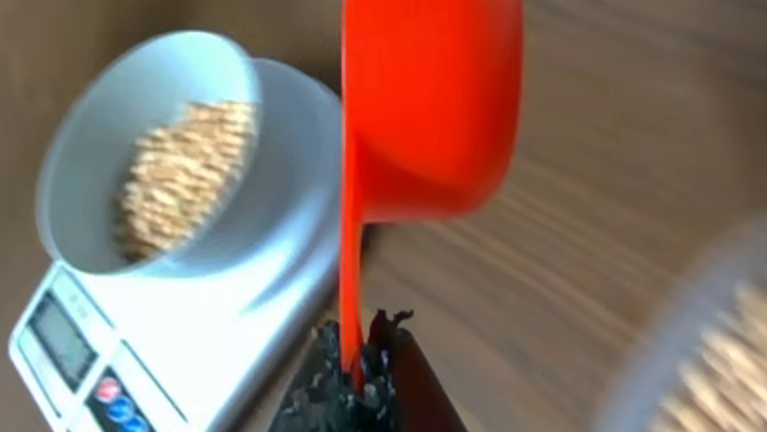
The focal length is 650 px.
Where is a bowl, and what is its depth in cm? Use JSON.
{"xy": [186, 67], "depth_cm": 32.2}
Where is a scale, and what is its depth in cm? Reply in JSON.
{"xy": [146, 351], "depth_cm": 31.6}
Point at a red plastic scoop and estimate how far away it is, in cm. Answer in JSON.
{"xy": [432, 29], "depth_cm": 10.5}
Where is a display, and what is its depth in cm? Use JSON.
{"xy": [72, 355], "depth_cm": 34.3}
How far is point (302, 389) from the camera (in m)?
0.082
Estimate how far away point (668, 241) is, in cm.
25.0
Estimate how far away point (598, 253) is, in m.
0.260
